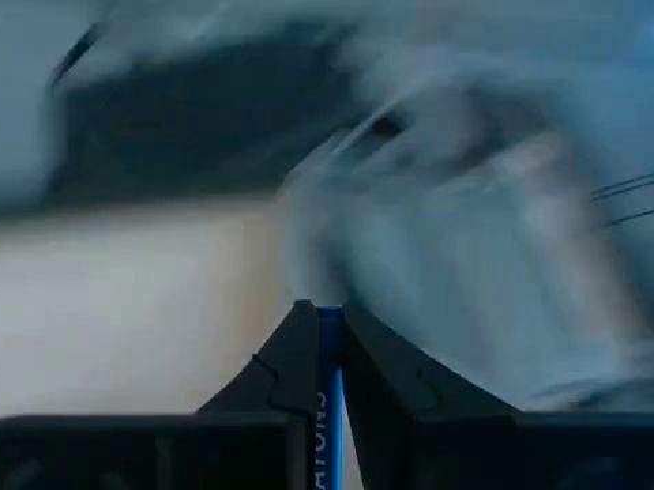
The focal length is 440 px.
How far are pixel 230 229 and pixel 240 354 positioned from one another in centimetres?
9.6

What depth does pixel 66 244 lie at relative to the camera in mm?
274

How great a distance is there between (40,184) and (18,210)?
2.1cm

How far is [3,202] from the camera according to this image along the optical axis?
25.1 cm

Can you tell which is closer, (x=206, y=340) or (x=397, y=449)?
(x=397, y=449)

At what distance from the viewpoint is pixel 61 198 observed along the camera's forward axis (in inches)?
10.62

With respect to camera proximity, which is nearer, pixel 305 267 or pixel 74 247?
pixel 74 247

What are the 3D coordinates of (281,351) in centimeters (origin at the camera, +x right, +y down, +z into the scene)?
(-0.8, 1.9, 7.7)

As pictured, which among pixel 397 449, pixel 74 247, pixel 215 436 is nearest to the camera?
pixel 215 436

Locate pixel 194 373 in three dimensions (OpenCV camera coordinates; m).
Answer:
(-0.089, 0.086, 0.287)

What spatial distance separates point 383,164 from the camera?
1.165 ft

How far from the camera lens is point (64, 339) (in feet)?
0.836

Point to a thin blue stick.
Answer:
(329, 357)

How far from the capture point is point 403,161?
0.362m

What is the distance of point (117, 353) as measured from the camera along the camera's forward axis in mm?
268

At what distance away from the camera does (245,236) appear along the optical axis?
1.127 feet

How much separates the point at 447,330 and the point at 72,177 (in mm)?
303

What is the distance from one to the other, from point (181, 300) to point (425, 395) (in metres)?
0.263
